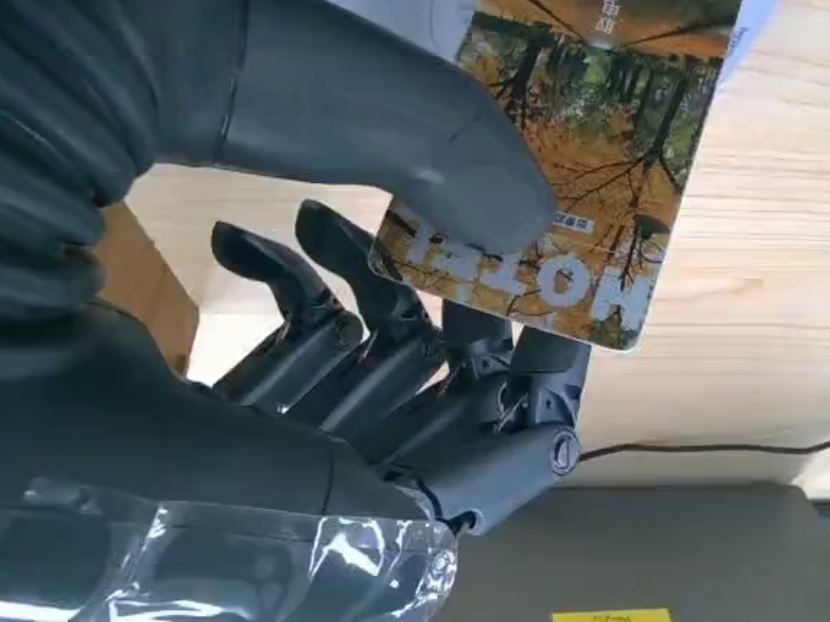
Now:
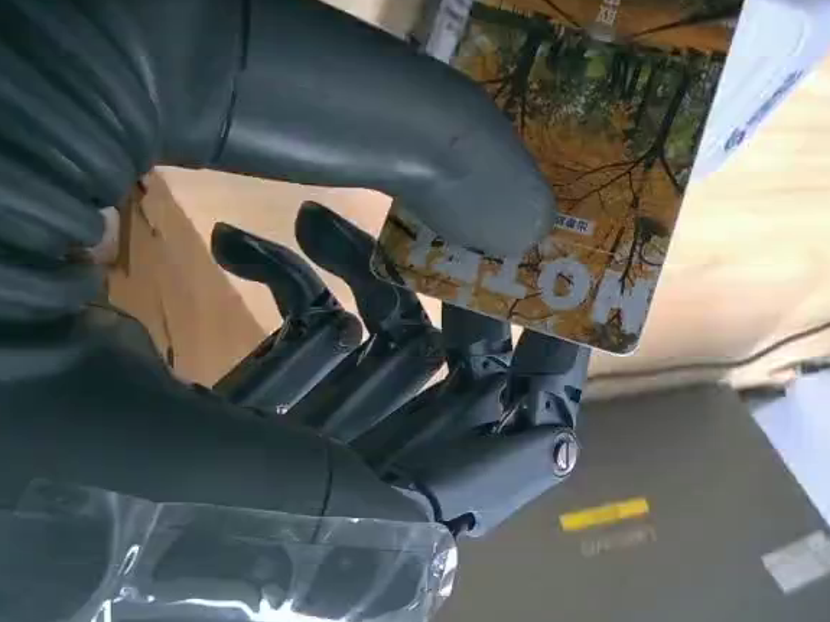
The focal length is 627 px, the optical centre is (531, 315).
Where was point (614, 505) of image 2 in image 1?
[625, 612]
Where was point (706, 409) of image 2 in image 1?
[766, 502]
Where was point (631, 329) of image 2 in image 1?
moved
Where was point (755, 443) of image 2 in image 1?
[827, 560]
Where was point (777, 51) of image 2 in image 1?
out of view
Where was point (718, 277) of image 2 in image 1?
[759, 308]
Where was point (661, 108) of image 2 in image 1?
moved
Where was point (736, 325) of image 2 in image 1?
[794, 390]
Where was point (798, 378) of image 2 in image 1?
out of view
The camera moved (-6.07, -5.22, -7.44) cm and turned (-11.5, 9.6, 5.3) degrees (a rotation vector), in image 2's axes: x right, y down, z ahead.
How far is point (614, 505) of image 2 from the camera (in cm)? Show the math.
Match in image 1: (625, 612)
Lens distortion: small
Without the rotation = (625, 612) rotated by (11.5, -9.6, -5.3) degrees = (536, 462)
Disparity in x = 536 - 614 = -78 px
Pixels from centre = 536 - 531 = 5 px
Depth = (focal length · move right - pixels from centre · move ahead) / disparity = (627 · (-6.07) - 5 · (-7.44)) / (-78) = (-3805.89 - (-37.2)) / (-78) = -3768.69 / (-78) = 48.3 cm
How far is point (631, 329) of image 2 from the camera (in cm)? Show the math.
Match in image 1: it moved, so can't triangulate
Estimated depth ≈ 12.3 cm
